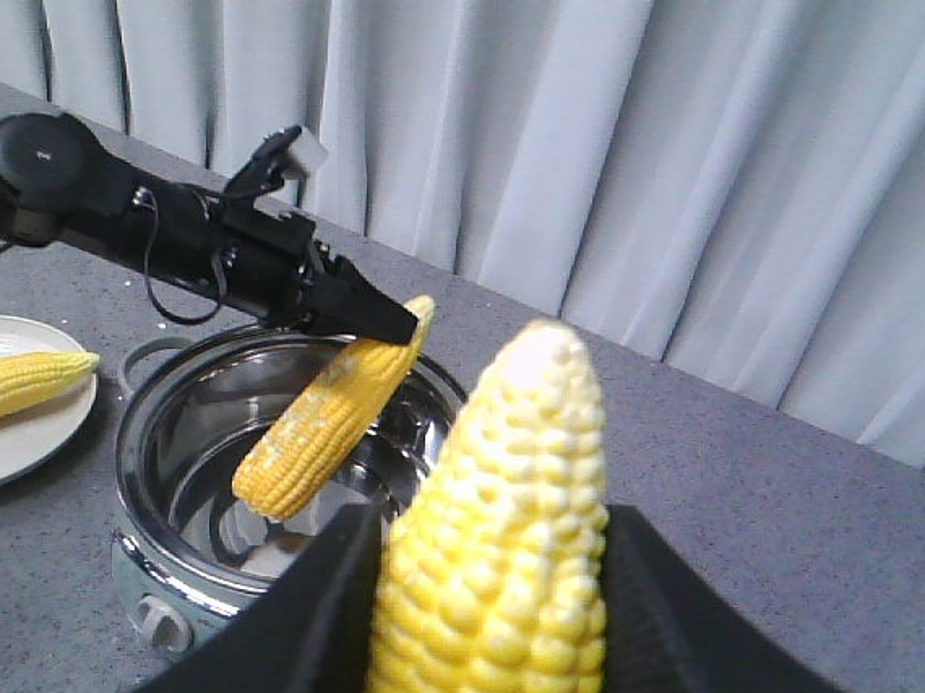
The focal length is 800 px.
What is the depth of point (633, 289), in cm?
84.9
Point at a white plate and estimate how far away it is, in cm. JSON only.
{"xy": [10, 445], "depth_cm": 63.8}
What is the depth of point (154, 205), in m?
0.437
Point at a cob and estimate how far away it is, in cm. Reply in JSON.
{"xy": [17, 382], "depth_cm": 63.6}
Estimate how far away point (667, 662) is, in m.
0.081
